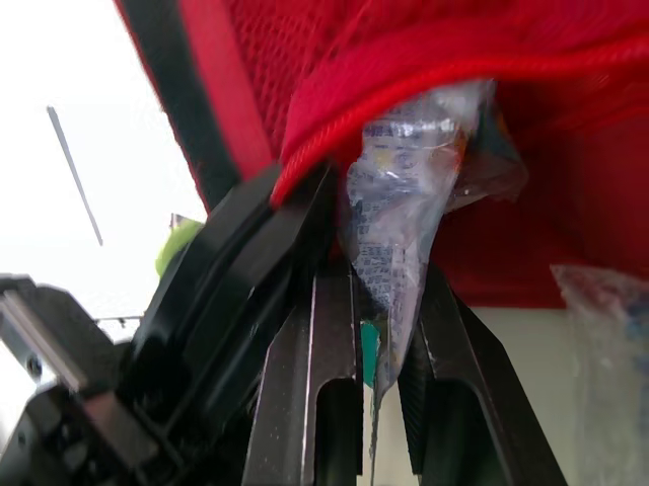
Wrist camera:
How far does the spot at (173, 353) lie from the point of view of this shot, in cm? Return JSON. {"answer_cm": 8.4}
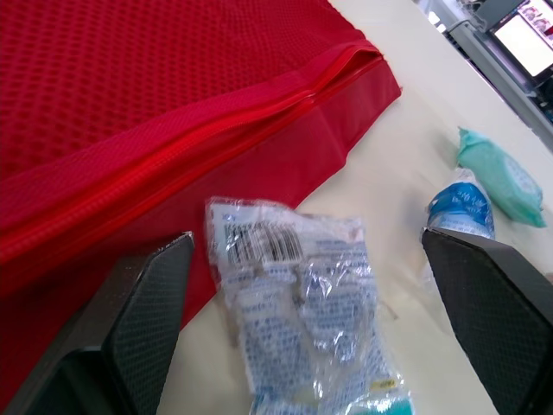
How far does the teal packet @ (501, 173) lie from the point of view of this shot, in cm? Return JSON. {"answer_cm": 26.7}
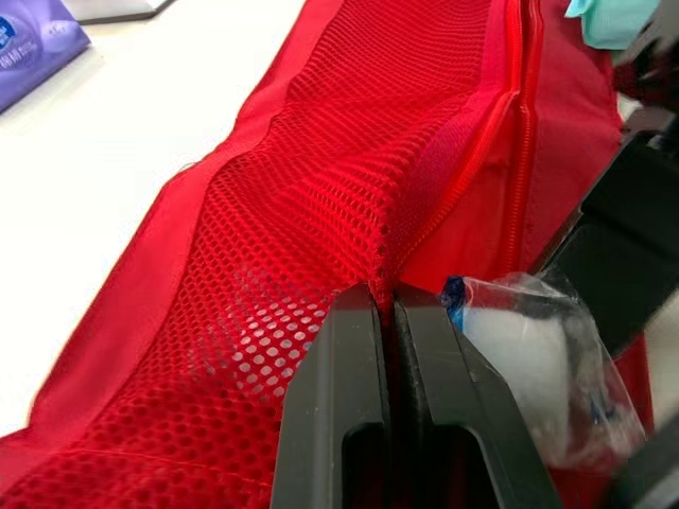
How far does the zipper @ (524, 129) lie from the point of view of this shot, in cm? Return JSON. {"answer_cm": 15.3}
